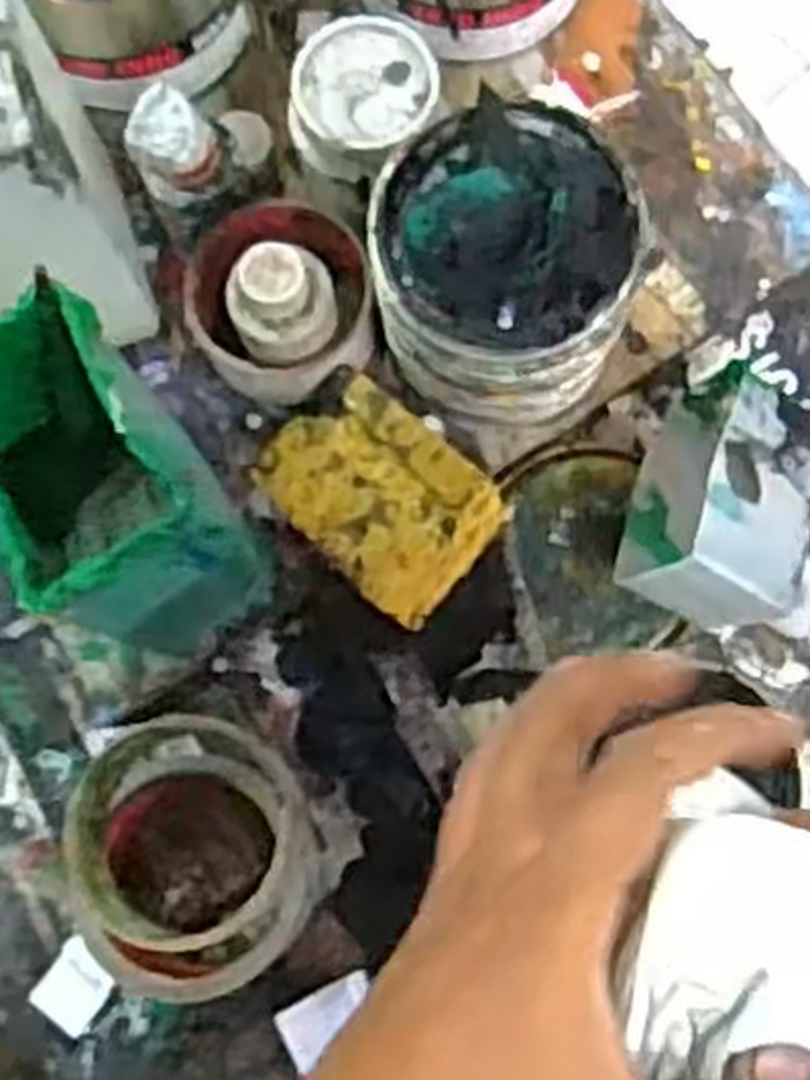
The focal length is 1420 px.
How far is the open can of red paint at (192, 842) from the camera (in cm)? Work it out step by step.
Opposite edges: (192, 715), (192, 1005)
Real span ≈ 11.7 cm
Apparent span = 1005 - 715 = 290 px
Distance = focal length · real span / apparent span = 1420 · 11.7 / 290 = 57.3 cm
